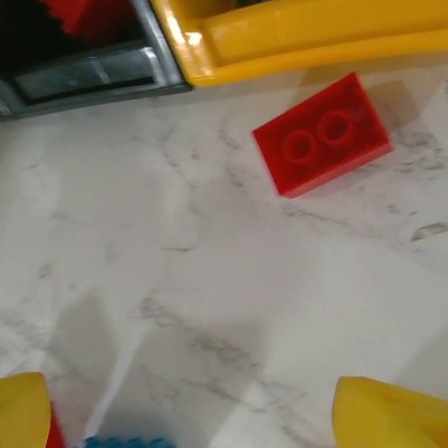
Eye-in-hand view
Question: I'd like to know the width of the red lego at [334, 132]. Report lengths in millimetres.
Answer: approximately 47 mm

Question: From this vantage point, how far off is the red lego at [334, 132]? Report lengths in millimetres.
Answer: approximately 179 mm

Question: Calculate the distance from the yellow bin at [373, 7] to the red lego at [334, 132]. Report lengths in millimetres.
Answer: approximately 47 mm

